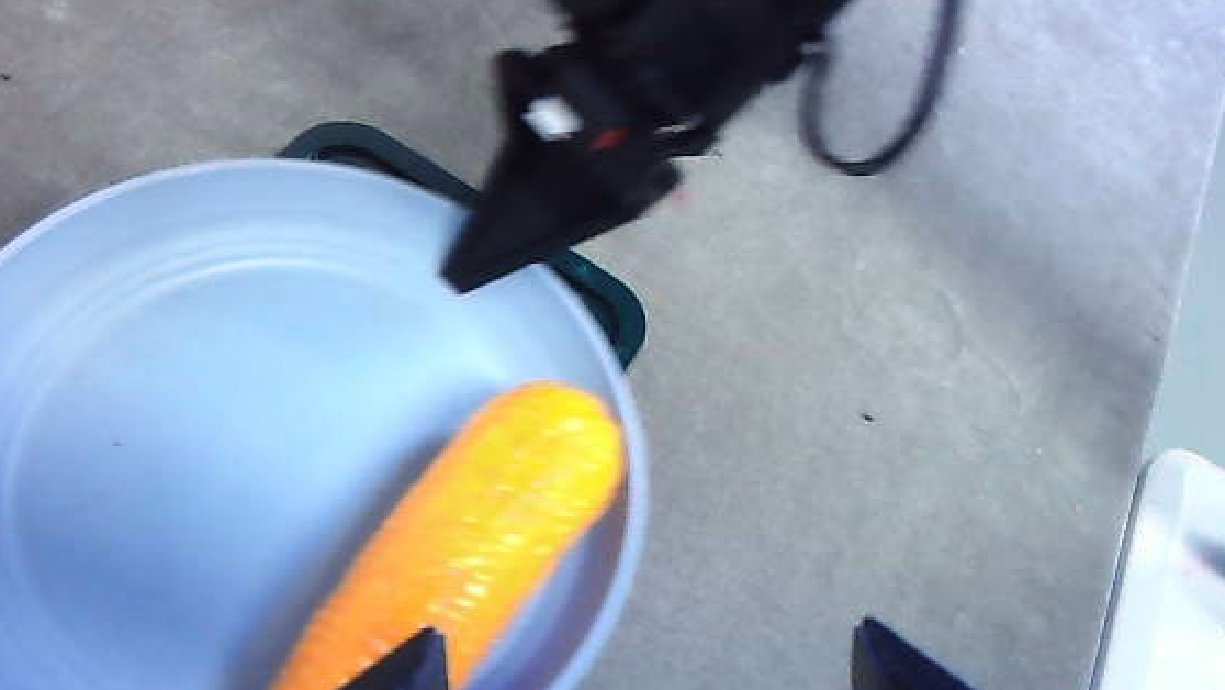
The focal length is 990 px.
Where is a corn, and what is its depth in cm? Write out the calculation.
Position in the image: (451, 546)
Edges: (379, 528), (503, 629)
Span in the image = sqrt((503 - 379)**2 + (629 - 528)**2) = 160 px
Actual span ~ 4.8 cm
Distance from the camera = focal length * actual span / span in the image = 990 * 4.8 / 160 = 29.7 cm
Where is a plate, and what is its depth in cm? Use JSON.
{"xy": [135, 436], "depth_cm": 31.7}
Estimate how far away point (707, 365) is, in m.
0.432
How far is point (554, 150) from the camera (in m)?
0.312
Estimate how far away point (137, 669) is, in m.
0.288
